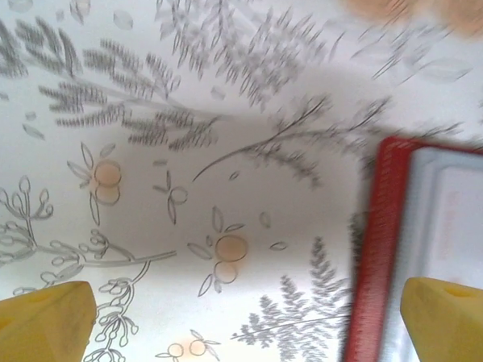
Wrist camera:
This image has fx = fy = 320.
In the image from the wrist camera, what shift lines the gripper up on the small red folding card holder seen at (394, 156)? No need to be exact. Say it as you would aloud.
Answer:
right six centimetres, up two centimetres
Is the small red folding card holder seen at (394, 156) beyond where the jaws end up after a 12 centimetres advance along their pointing direction?
Answer:
no
